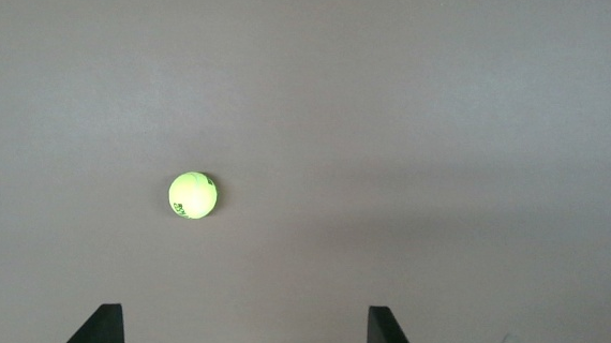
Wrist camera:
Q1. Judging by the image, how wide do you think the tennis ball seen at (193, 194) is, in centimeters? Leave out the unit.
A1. 6.6

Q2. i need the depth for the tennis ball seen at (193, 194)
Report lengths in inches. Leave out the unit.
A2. 22.8

